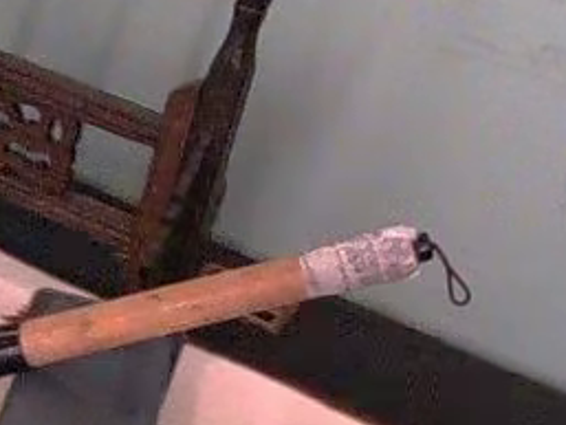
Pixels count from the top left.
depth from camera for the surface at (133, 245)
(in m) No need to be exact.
approximately 0.33 meters

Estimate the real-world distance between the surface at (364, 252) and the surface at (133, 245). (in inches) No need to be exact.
approximately 5 inches

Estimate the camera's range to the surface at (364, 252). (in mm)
approximately 238 millimeters

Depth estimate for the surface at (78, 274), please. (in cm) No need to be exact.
approximately 40 centimeters

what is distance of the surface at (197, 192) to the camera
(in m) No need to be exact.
approximately 0.32 meters

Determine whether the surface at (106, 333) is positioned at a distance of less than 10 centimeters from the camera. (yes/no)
no

